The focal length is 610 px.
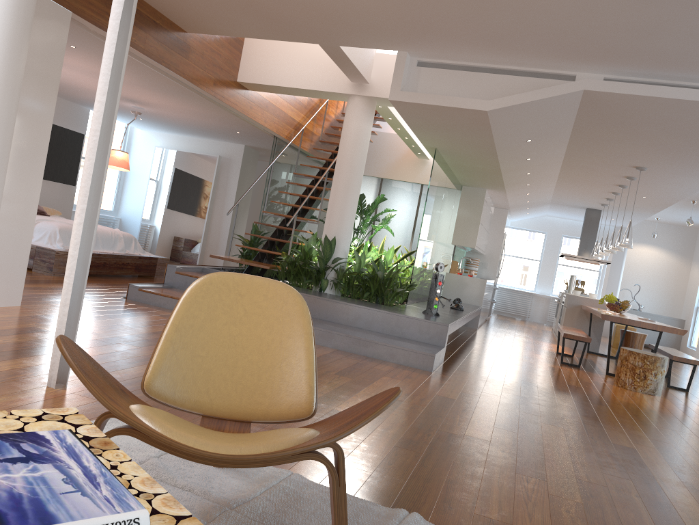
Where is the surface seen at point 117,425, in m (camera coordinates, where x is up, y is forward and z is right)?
(-0.67, 2.49, -0.95)

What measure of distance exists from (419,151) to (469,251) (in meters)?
3.04

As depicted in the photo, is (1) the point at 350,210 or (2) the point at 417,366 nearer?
(2) the point at 417,366

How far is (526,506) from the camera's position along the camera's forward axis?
96.8 inches

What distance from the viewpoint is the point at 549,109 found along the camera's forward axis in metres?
5.39

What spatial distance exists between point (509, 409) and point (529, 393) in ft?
2.72

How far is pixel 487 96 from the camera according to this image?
529 cm

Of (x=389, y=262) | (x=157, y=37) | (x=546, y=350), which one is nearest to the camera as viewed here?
(x=157, y=37)

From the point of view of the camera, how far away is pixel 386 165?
36.0 feet

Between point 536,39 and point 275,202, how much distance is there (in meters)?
4.56

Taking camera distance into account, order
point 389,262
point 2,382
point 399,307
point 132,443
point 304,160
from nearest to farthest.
point 132,443 → point 2,382 → point 399,307 → point 389,262 → point 304,160

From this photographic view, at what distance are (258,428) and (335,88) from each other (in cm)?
478

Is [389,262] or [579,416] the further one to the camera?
[389,262]

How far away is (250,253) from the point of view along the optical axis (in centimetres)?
785

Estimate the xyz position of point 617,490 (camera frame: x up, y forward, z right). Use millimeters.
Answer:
(-1087, 2892, 1280)

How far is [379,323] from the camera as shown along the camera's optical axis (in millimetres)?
5881

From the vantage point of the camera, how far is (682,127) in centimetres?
546

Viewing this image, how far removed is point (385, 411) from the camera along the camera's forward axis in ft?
11.6

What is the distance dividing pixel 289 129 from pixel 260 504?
7.25 metres

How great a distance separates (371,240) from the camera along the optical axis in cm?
1108

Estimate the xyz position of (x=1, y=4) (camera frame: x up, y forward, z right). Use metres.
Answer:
(1.21, 2.85, -1.64)

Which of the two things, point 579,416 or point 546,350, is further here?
point 546,350

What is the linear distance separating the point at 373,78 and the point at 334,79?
448mm
